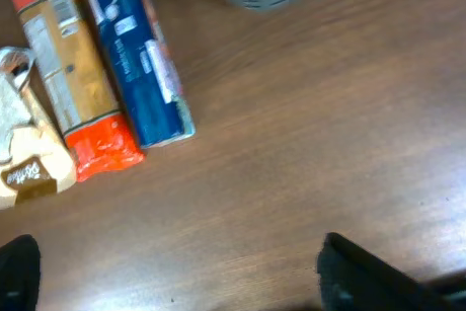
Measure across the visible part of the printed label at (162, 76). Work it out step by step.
Real span ≈ 7.0 cm
Endpoints: (150, 40), (170, 100)
Span in the image = √((170 − 150)² + (100 − 40)²) = 63 px
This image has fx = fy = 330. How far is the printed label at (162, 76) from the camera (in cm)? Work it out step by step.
Depth = focal length × real span / span in the image = 330 × 7.0 / 63 = 36.7 cm
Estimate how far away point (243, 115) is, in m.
0.414
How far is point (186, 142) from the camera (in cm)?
42.9
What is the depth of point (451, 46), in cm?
36.5
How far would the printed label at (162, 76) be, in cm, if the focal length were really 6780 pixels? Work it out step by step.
Depth = focal length × real span / span in the image = 6780 × 7.0 / 63 = 753.3 cm
